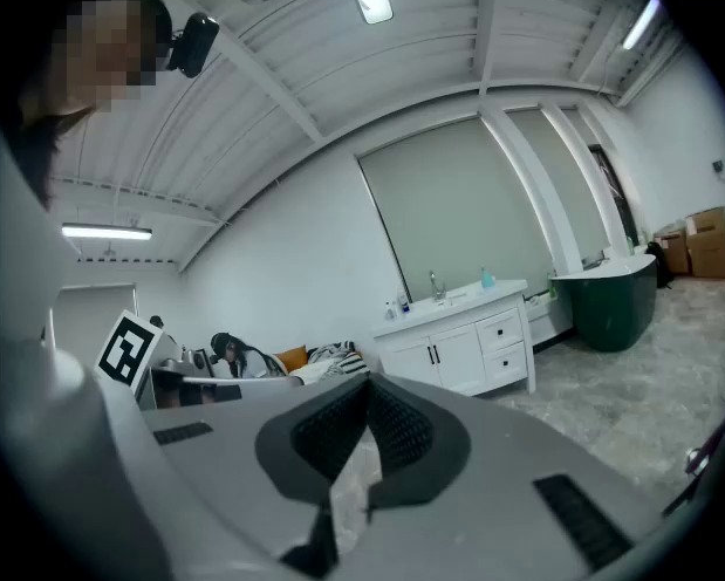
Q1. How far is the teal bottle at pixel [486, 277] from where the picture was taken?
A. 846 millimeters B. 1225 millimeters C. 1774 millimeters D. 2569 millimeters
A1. B

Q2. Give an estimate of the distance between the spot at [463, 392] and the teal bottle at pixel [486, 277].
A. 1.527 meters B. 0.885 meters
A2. B

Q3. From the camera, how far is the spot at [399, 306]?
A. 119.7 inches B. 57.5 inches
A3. B

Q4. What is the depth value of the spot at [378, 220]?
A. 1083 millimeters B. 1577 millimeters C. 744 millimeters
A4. B

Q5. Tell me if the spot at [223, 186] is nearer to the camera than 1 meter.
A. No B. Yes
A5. A

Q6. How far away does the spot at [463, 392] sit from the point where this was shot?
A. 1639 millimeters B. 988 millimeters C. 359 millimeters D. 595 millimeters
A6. B

